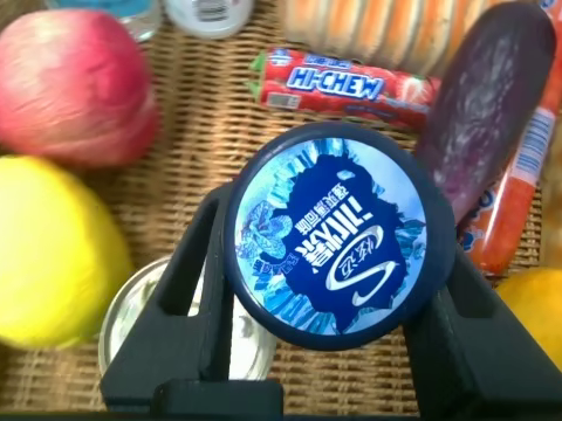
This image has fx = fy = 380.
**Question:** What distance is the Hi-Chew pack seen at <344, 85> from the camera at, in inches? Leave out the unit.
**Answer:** 8.2

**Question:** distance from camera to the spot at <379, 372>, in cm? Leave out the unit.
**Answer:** 18.9

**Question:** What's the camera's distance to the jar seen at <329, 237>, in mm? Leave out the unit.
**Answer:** 89

